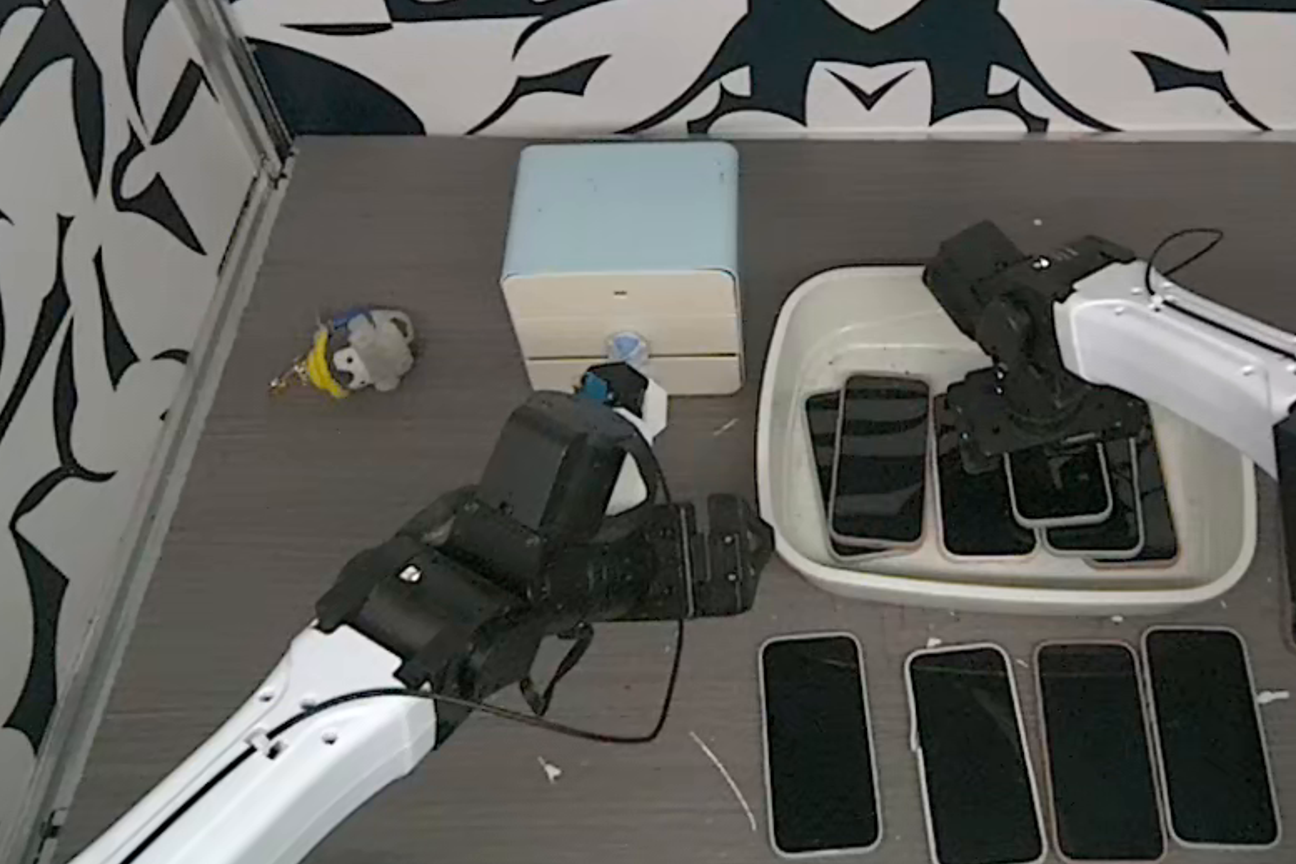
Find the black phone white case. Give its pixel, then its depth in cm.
(1093, 696), 88.2 cm
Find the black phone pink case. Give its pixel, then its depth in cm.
(821, 774), 84.9 cm
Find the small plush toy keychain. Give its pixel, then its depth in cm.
(366, 352), 100.9 cm
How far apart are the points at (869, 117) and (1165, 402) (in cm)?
62.6
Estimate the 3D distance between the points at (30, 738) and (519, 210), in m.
0.509
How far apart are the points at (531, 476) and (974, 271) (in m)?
0.341
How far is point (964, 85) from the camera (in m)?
1.226
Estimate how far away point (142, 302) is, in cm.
101.8
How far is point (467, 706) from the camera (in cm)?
56.1
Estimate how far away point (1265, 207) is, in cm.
125.7
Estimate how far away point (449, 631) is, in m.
0.545
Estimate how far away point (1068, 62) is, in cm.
120.7
